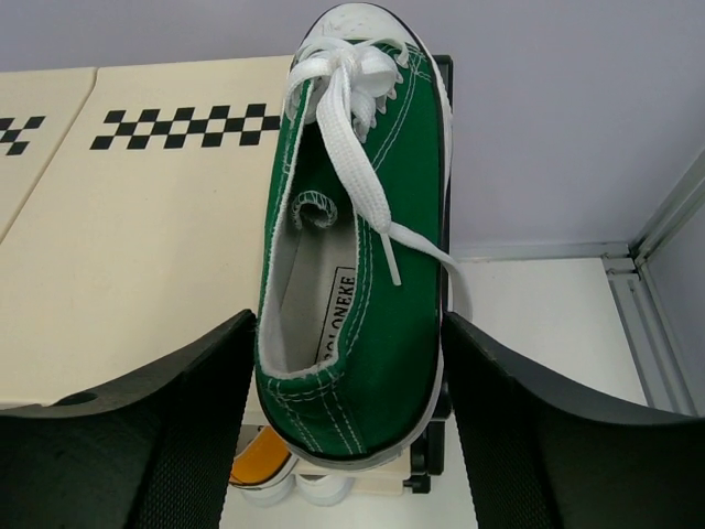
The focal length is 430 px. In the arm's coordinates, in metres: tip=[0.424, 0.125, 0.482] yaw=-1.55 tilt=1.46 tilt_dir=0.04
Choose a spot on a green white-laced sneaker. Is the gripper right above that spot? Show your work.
Green white-laced sneaker: pixel (350, 363)
Going straight down, the gripper lands at: (393, 479)
Offset right in the picture ~ 0.004 m
Offset up in the picture ~ -0.024 m (as if seen from straight overhead; perspective puts the point's pixel above the landing spot)
Picture right, in the arm's axes = (cos(yaw), sin(yaw)) = (cos(-1.55), sin(-1.55)) = (0.021, -1.000)
Picture up, in the arm's axes = (-sin(yaw), cos(yaw)) = (1.000, 0.021)
Move = offset right * picture right + offset up * picture up = 0.004 * (0.021, -1.000) + (-0.024) * (1.000, 0.021) = (-0.024, -0.005) m
Target = tip + move = (0.424, 0.125) + (-0.024, -0.005) = (0.400, 0.120) m
Length of the move = sqrt((-0.024)**2 + (-0.005)**2) = 0.025 m
Lined up (within 0.02 m)? 0.025 >= 0.02, so no
